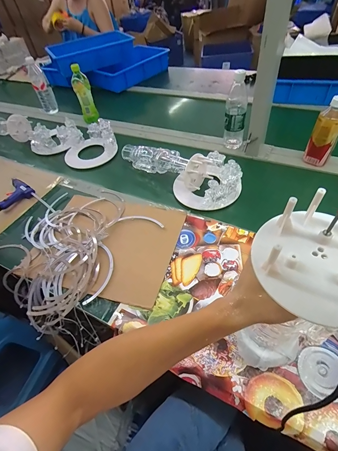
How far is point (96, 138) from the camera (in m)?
0.85
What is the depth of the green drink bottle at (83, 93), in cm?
102.3
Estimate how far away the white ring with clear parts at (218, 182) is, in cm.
69.9
